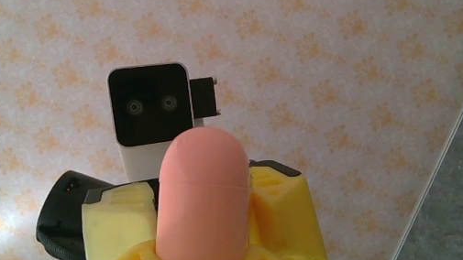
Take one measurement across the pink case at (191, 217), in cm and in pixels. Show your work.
True size ≈ 2.1 cm
Edges: (158, 216), (247, 220)
Size in the image = √((247 − 158)² + (220 − 216)²) = 89 px
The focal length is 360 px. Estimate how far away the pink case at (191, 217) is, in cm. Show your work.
Depth = focal length × true size ÷ size in the image = 360 × 2.1 ÷ 89 = 8.5 cm
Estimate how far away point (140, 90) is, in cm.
18.7
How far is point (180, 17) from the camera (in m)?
0.692
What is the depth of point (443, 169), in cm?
61.5
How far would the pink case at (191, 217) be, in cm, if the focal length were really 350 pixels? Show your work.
Depth = focal length × true size ÷ size in the image = 350 × 2.1 ÷ 89 = 8.3 cm
